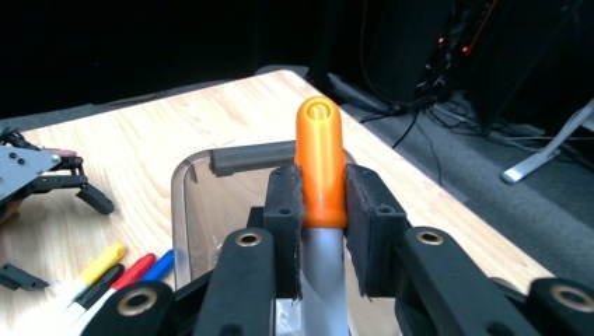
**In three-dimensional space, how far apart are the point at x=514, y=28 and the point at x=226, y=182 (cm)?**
About 191.4 centimeters.

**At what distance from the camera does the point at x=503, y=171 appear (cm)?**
About 156.2 centimeters.

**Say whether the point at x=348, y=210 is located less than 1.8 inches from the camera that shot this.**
No.

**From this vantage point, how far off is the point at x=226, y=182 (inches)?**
About 11.7 inches.

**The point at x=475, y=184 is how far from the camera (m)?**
About 1.470 meters.

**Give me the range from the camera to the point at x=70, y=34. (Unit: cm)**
About 99.6 centimeters.

